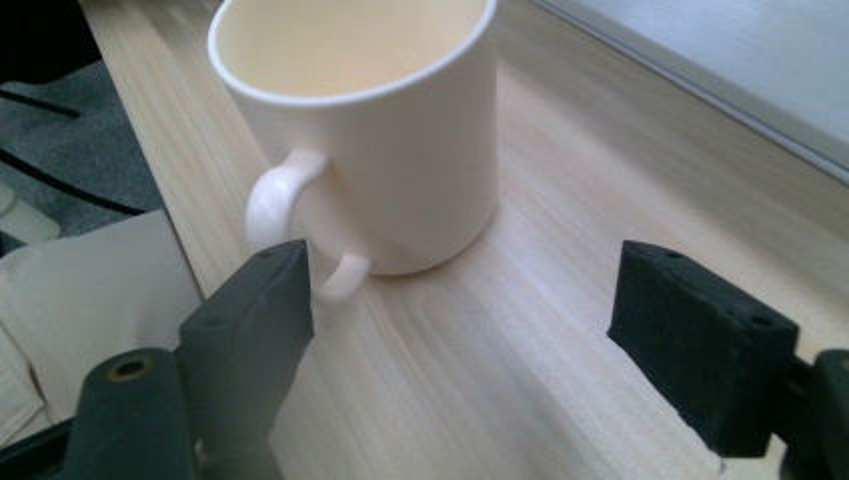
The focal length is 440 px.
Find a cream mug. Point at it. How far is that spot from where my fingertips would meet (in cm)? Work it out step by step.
Where the fingertips would meet: at (458, 264), depth ≈ 11.2 cm
Cream mug: at (357, 79), depth ≈ 17.4 cm
Forward = object depth - fingertip depth = 17.4 - 11.2 = 6.2 cm
Right of the fingertips ≈ -3.5 cm
Down from the fingertips ≈ -7.1 cm
Straight-line distance = √(forward² + right² + down²) = √(6.2² + (-3.5)² + (-7.1)²) = 10.1 cm
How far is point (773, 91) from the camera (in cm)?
18.2
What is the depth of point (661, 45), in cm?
20.6
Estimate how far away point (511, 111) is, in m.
0.22
